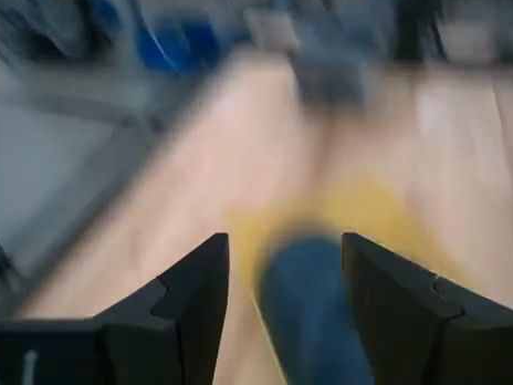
For a straight-on approach to the blurred hat seen at (313,302), shift the end effector 4.0 cm to the right and 14.4 cm down.
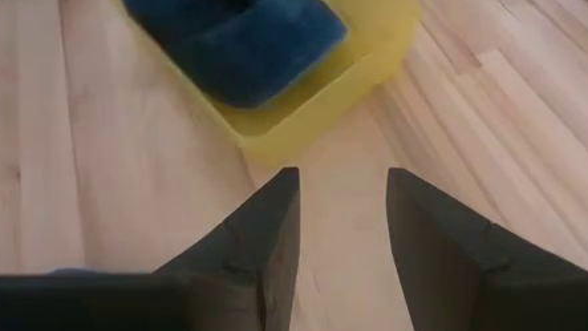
For a straight-on approach to the shallow yellow tray seen at (378,15), shift the end effector 5.5 cm to the right and 0.0 cm up.
